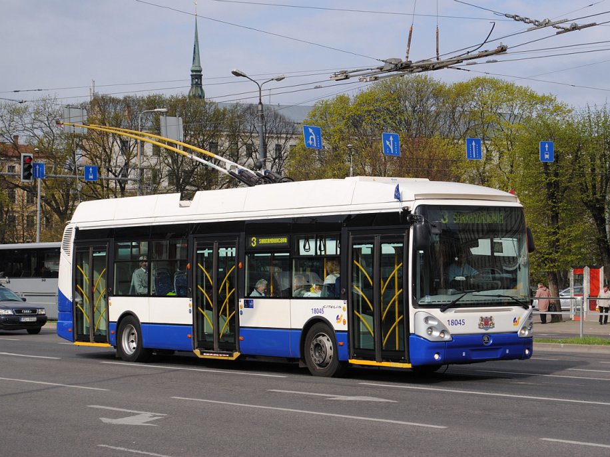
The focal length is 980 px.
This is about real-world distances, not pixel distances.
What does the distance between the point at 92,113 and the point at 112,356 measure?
141 ft

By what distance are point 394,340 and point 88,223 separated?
29.4 feet

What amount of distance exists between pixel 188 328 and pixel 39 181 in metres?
41.4

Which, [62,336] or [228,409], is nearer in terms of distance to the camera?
[228,409]

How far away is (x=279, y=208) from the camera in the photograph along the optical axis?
1661 centimetres

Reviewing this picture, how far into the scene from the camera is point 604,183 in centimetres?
5085

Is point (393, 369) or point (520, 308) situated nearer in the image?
point (520, 308)

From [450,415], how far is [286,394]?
2.95 meters

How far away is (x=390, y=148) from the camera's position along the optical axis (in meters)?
35.7

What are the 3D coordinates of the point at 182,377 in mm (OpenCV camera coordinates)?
(-1981, 2418, 15848)

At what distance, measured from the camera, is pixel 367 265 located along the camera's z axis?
14812 millimetres

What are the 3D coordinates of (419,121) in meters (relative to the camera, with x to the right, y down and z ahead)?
(7.35, -6.90, 62.78)

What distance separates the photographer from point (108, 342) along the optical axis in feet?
65.2

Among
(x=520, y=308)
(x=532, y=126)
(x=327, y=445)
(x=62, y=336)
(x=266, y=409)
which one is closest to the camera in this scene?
(x=327, y=445)

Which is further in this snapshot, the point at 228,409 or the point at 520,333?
the point at 520,333

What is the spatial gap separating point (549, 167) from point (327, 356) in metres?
35.4

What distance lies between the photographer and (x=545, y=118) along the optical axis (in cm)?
5459

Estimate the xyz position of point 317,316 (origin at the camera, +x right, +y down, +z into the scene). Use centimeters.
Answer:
(21, 140, 1551)

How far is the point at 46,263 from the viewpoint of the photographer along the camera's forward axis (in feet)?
133

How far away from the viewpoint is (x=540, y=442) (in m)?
8.85

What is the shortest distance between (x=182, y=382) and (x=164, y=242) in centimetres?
435

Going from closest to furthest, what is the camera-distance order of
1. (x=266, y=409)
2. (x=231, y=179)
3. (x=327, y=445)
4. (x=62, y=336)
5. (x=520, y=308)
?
(x=327, y=445) → (x=266, y=409) → (x=520, y=308) → (x=62, y=336) → (x=231, y=179)

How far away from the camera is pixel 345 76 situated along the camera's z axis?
69.1ft
